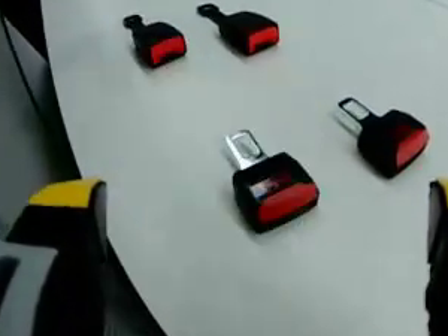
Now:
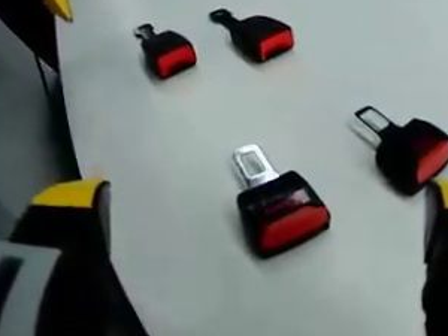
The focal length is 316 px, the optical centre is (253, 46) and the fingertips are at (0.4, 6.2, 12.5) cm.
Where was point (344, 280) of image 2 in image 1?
[332, 253]
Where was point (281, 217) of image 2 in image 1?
[274, 194]
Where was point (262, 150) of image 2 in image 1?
[253, 135]
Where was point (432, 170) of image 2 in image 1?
[409, 156]
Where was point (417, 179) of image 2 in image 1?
[396, 164]
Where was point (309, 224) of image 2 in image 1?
[301, 200]
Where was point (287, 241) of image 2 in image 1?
[280, 216]
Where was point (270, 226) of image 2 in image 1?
[264, 203]
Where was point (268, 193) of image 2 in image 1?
[261, 173]
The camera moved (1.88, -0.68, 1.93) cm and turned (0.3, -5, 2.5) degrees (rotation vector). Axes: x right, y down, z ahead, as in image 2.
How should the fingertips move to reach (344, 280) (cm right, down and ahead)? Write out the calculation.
Match in image 1: (332, 253)
Lens distortion: too large to triangulate
Depth ≈ 14.6 cm
Right of the camera ≈ 5.5 cm
Down from the camera ≈ 14.1 cm
Offset = (right, down, depth) - fingertips = (5.5, 14.1, 14.6) - (0.4, 6.2, 12.5) = (5.1, 7.9, 2.1) cm
Would closing now pinch that exact spot? no
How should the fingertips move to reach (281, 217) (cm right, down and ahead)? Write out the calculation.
Match in image 1: (274, 194)
Lens distortion: significant, but it mostly cancels in the depth
With the camera's turn undone = (274, 194) rotated by (-0.3, 5, -2.5) degrees = (309, 196)
Shift in x = 309 - 281 = 28 px
Pixels from centre = 309 - 253 = 56 px
Depth = (focal length · move right - pixels from centre · move ahead) / shift = (316 · 1.88 - 56 · 1.93) / 28 = (594.08 - 108.08) / 28 = 486 / 28 = 17.4 cm
Right of the camera ≈ 1.7 cm
Down from the camera ≈ 10.6 cm
Offset = (right, down, depth) - fingertips = (1.7, 10.6, 17.4) - (0.4, 6.2, 12.5) = (1.3, 4.4, 4.9) cm
Would closing now pinch that exact spot? no
